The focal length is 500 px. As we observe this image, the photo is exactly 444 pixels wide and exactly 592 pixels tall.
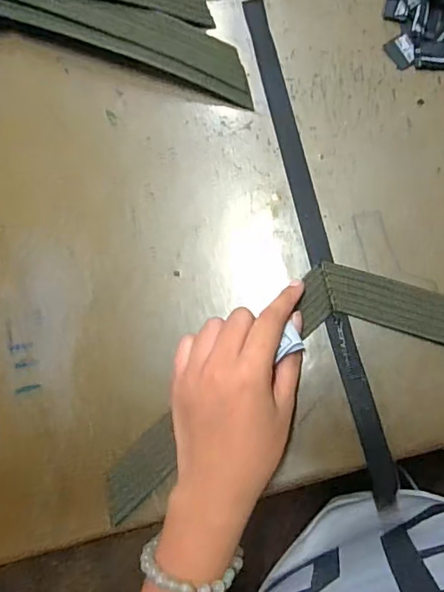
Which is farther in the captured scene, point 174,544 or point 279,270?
point 279,270

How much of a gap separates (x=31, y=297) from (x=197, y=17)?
0.784ft

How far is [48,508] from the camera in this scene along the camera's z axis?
0.356 metres

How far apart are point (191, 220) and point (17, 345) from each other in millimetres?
148

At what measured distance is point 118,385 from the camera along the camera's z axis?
0.362 metres

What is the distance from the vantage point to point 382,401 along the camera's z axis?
328 mm

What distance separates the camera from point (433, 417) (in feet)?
1.055

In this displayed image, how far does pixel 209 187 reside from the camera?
1.210 feet

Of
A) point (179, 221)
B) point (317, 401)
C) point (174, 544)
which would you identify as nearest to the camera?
point (174, 544)

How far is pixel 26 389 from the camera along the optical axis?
0.369 m

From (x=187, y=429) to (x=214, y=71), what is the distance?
255 mm

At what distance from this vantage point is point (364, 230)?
0.346 metres

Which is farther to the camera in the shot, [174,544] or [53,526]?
[53,526]

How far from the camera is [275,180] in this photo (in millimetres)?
360

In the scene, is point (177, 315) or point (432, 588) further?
point (177, 315)

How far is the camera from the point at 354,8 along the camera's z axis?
0.371 meters

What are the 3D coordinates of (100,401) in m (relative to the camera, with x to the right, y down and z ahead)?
(-0.079, 0.071, 0.361)

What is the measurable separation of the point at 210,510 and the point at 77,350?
14.7 cm

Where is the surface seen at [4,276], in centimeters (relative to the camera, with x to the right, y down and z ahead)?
(-15.0, -1.5, 38.6)

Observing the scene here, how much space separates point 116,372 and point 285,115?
0.723 ft

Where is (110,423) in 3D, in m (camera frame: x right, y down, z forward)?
(-0.072, 0.085, 0.357)

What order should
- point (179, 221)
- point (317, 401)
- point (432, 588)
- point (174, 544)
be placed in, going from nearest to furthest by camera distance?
1. point (432, 588)
2. point (174, 544)
3. point (317, 401)
4. point (179, 221)

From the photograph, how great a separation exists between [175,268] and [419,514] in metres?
0.258
